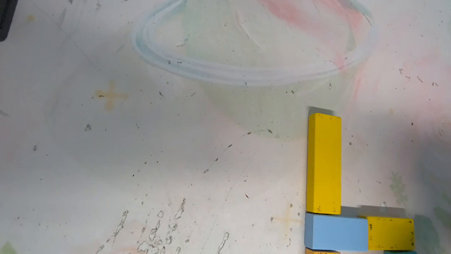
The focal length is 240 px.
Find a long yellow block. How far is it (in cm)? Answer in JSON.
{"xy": [324, 125], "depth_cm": 24.1}
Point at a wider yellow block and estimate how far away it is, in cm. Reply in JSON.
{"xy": [392, 231], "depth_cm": 24.5}
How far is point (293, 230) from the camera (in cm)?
23.1
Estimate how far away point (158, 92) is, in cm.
21.5
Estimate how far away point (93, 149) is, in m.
0.194
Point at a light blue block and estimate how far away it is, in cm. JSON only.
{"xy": [331, 231], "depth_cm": 22.5}
